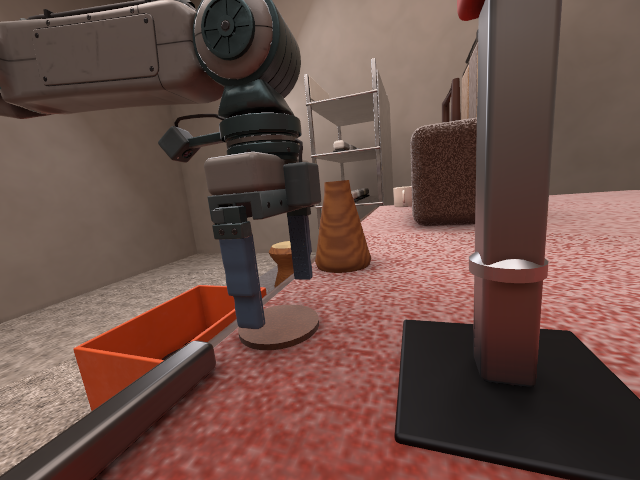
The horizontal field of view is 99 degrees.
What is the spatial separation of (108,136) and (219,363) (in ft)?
12.997

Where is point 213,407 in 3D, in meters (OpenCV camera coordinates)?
(-0.070, 0.110, 0.181)

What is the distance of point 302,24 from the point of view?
3.164 metres

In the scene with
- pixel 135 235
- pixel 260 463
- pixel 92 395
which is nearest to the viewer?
pixel 260 463

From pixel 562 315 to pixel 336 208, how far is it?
0.942 ft

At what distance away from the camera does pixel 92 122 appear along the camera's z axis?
2.999 meters

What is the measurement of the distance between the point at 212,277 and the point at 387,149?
2234 millimetres

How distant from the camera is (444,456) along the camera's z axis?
0.135 metres

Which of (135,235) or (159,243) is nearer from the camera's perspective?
(135,235)

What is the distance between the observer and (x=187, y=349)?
0.683ft

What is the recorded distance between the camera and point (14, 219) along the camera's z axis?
239.8 centimetres

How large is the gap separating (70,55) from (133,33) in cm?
6.7

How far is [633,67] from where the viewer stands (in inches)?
93.98

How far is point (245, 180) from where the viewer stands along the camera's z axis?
0.195 m

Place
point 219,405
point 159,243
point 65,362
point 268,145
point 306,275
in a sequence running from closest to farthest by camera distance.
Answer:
point 219,405, point 268,145, point 306,275, point 65,362, point 159,243

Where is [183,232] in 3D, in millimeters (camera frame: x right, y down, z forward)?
(-2051, -113, 4137)

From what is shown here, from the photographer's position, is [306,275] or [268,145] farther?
[306,275]

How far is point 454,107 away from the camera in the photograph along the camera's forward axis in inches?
26.91

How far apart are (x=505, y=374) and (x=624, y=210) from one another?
87.7cm

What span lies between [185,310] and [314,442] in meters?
1.752

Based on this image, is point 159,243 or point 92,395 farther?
point 159,243

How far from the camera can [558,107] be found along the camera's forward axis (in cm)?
260.3

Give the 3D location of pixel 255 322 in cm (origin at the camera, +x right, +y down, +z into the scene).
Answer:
(-4.9, 6.3, 21.1)
